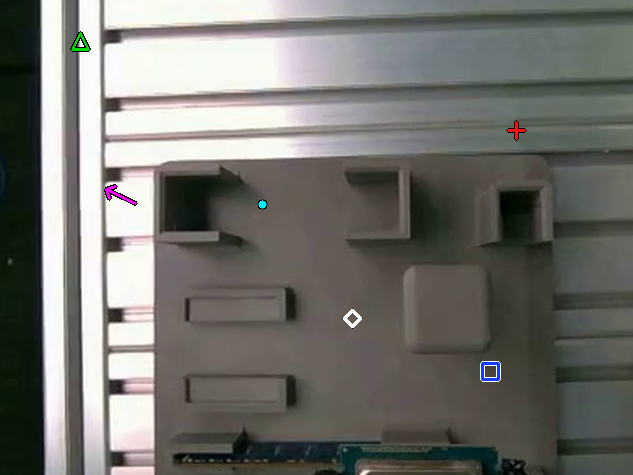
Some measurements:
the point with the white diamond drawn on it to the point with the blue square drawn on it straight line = 8.0 cm
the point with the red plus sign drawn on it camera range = 35.1 cm
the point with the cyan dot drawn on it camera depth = 36.0 cm
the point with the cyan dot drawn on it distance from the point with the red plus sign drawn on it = 14.7 cm
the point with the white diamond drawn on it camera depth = 35.0 cm
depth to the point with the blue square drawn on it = 34.0 cm
